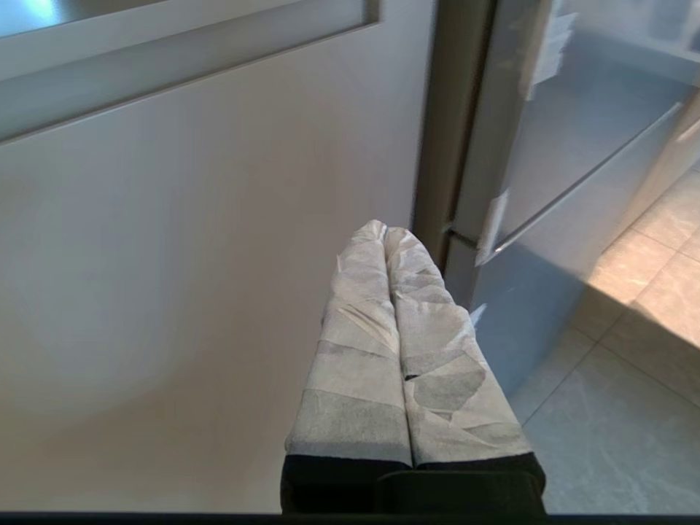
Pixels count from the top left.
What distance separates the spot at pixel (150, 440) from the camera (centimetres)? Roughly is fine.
45 centimetres.
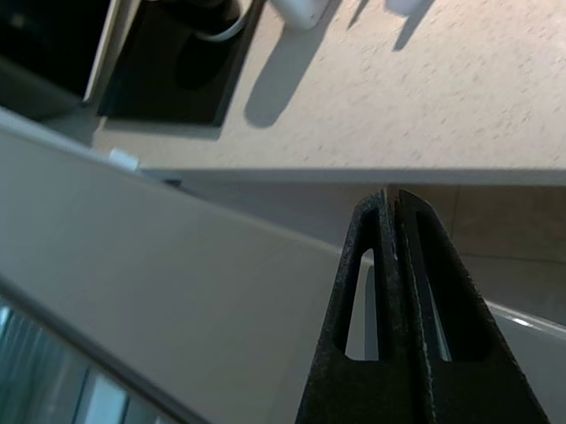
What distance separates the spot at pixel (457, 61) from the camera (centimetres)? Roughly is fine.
50 centimetres.
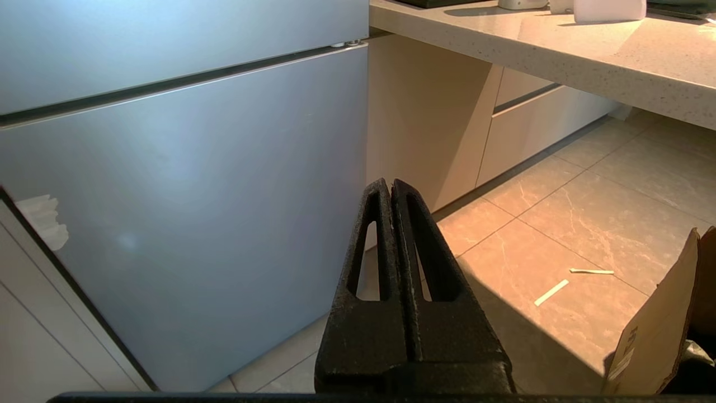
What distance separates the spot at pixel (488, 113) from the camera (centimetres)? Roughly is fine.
126 centimetres.
